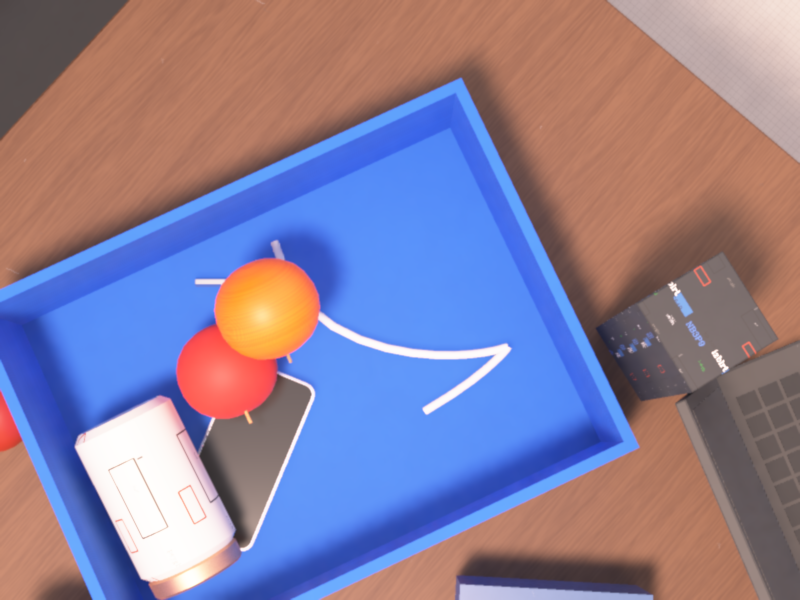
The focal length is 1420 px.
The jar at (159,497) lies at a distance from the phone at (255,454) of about 10.8 cm.
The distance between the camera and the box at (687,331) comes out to 94.8 cm.
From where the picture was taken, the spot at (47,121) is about 116.8 cm away.
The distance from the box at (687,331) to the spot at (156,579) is 43.3 cm.
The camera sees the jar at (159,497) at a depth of 104.5 cm.
